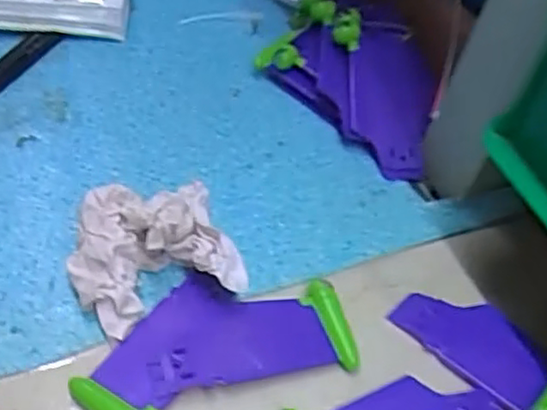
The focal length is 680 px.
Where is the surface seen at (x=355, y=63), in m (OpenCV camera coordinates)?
(0.043, -0.077, 0.394)

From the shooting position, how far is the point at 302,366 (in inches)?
11.82

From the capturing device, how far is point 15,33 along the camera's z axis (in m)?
0.415

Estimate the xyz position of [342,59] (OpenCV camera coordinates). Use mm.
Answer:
(36, -80, 401)

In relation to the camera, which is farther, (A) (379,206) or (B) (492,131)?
(A) (379,206)

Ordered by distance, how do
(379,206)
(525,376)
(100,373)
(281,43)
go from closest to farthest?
(100,373) < (525,376) < (379,206) < (281,43)

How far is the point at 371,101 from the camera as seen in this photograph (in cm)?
38.9

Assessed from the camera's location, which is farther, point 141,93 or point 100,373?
point 141,93

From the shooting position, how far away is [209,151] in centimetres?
37.7

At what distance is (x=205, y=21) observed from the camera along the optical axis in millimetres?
452

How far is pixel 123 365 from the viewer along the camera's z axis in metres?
0.281

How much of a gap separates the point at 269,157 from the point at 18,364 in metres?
0.175

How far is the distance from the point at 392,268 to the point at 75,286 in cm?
15.2

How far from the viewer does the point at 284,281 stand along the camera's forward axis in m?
0.330

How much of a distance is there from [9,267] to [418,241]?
20.3 cm

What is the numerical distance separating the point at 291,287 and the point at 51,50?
0.705 ft

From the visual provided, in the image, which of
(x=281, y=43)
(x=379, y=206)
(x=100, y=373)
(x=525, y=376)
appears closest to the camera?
(x=100, y=373)

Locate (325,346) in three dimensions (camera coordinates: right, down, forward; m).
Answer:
(0.022, 0.062, 0.306)

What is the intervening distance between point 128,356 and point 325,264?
110 mm

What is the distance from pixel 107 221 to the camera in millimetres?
302

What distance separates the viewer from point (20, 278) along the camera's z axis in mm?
306

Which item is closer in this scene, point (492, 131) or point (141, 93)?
point (492, 131)

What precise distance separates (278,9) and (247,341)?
0.247 metres
